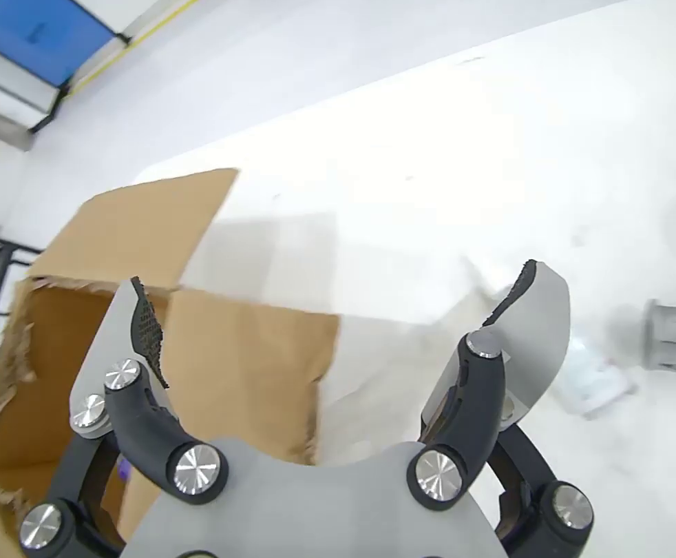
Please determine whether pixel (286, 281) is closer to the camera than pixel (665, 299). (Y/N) N.
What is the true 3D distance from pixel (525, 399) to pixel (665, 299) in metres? About 0.228 m apart.
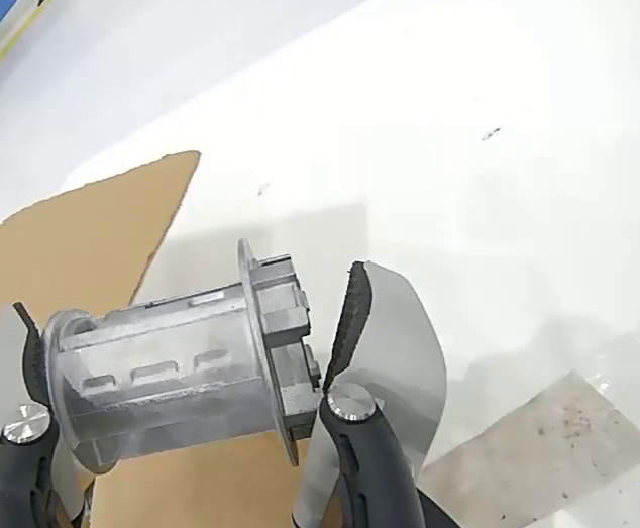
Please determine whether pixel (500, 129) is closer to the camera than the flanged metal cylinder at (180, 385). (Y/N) N.
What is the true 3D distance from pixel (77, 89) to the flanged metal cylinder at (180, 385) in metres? About 2.846 m apart.
